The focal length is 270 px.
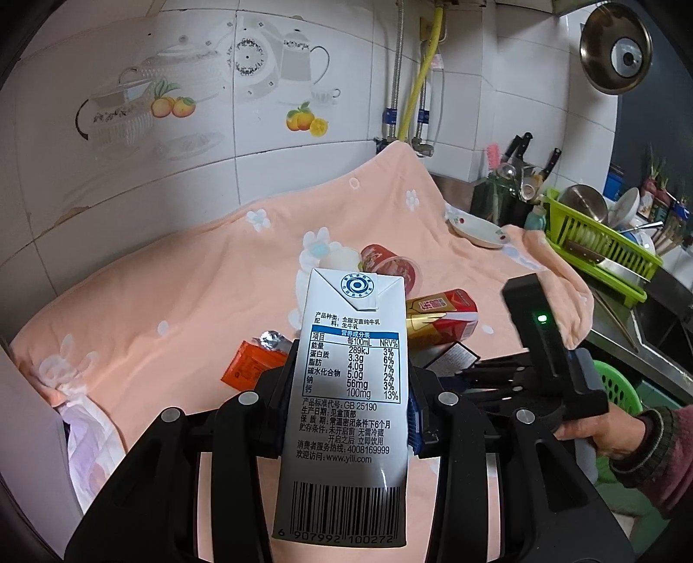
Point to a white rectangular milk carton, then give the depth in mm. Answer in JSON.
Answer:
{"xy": [347, 390], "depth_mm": 85}

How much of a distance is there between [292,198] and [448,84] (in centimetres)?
62.5

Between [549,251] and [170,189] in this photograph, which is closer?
[170,189]

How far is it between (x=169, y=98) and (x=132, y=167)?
0.328 feet

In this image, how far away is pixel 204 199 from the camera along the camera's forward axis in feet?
1.104

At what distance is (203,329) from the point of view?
1.150ft

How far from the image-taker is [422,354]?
1.111 ft

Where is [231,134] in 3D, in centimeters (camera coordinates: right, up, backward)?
(-17.3, 21.4, -32.2)

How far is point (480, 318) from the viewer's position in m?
0.409

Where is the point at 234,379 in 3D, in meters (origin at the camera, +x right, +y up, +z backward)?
(-0.138, -0.119, -0.286)

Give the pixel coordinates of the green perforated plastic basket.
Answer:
(615, 386)

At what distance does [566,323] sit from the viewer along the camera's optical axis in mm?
390

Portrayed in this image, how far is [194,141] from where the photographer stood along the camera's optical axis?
28.4cm

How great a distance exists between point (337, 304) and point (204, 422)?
6.5 centimetres

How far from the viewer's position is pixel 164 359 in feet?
0.974

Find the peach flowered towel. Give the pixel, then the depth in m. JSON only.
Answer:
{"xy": [173, 303], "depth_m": 0.324}

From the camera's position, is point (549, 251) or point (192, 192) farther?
point (549, 251)

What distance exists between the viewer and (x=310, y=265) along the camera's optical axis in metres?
0.494

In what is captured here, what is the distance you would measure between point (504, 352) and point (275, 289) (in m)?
0.380
